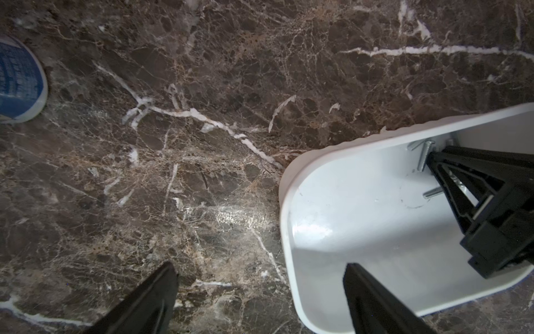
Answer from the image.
Does the direction the gripper faces take it within 1.8 in of the storage box at (346, 208)? (Y/N)
N
Looking down the gripper's axis, how far ahead of the tips is the storage box at (346, 208)? Use inches. A rough figure will do.
About 4 in along the axis.
